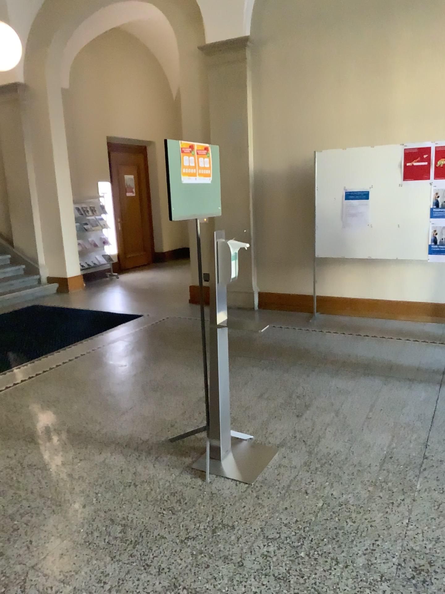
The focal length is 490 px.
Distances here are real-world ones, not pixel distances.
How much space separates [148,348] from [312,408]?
2.04 meters

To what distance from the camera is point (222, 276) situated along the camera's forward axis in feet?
8.65

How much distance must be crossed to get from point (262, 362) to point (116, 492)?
2.08 m

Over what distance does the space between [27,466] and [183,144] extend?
6.73ft

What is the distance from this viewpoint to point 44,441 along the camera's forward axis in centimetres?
319

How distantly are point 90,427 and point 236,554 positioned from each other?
156 cm

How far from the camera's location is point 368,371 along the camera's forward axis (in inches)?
164

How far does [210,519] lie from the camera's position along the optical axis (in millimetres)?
2371

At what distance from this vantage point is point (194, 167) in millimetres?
2689

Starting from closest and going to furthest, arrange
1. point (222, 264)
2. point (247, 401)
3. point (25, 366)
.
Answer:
1. point (222, 264)
2. point (247, 401)
3. point (25, 366)

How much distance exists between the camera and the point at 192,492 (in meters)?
2.59

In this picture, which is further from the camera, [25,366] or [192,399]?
[25,366]

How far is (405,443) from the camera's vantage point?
298 centimetres

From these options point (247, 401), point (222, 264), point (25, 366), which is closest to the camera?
point (222, 264)

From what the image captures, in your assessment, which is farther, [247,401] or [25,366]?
[25,366]

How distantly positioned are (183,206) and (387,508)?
1.86 m

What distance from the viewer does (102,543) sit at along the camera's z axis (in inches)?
88.1

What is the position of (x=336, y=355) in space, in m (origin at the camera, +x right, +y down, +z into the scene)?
(1.06, 0.60, 4.57)

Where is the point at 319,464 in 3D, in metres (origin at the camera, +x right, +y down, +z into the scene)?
(0.56, 0.98, 2.80)

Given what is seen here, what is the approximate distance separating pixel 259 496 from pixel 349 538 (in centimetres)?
50

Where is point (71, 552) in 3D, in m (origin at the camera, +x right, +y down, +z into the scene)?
(-0.66, 1.16, 2.19)

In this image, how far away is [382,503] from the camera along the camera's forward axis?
2445 mm

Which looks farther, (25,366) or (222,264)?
(25,366)
